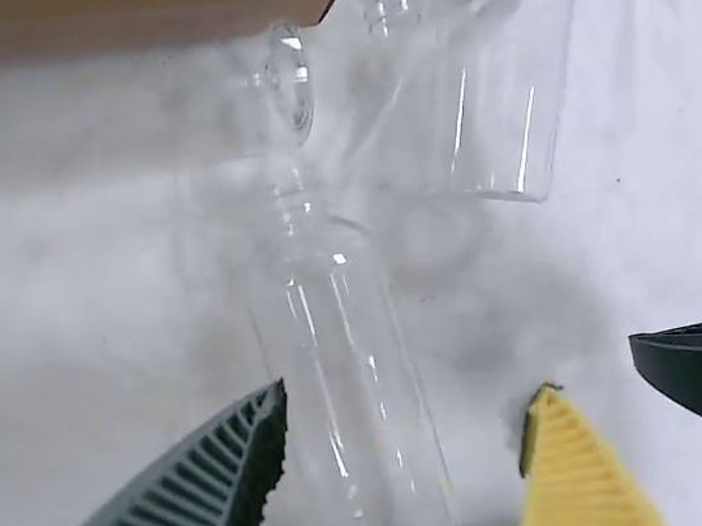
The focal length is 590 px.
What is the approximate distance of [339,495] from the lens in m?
0.190

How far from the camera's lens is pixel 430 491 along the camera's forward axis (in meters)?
0.200

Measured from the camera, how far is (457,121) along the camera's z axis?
21.6cm

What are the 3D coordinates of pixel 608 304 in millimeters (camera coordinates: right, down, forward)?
(100, 16, 232)

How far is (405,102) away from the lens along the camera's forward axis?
211 millimetres

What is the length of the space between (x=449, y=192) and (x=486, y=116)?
0.106 feet

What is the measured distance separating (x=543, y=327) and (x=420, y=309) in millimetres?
51

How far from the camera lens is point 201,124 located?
7.31 inches

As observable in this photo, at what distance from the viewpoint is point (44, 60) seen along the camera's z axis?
0.565ft

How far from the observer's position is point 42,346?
0.164 m

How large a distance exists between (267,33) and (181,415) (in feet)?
0.414

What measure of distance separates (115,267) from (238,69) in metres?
0.075

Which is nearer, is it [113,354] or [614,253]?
[113,354]

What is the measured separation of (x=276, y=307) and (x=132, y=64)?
8.7cm

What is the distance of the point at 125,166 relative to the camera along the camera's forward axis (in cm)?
17.6

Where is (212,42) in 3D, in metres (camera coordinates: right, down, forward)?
(-0.044, -0.071, 0.190)

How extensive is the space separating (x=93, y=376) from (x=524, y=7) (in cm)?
20.1

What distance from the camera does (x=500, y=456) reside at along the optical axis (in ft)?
0.691

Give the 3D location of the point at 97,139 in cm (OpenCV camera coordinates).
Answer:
(-7.6, -3.7, 17.4)
